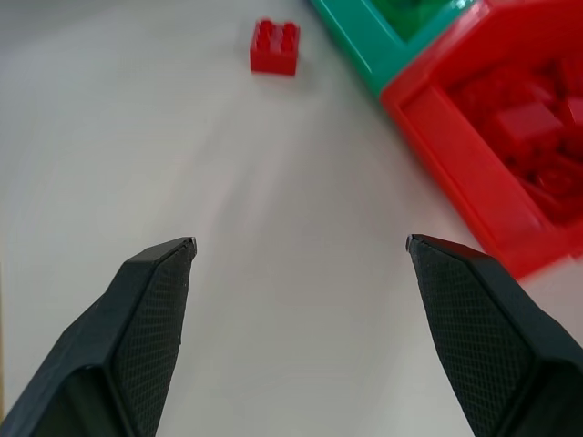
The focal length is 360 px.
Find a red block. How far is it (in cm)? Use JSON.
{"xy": [275, 45], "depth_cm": 24.2}
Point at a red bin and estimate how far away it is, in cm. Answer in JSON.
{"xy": [511, 137], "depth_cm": 18.3}
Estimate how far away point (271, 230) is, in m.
0.20
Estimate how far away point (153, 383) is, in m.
0.07
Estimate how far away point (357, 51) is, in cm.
22.2
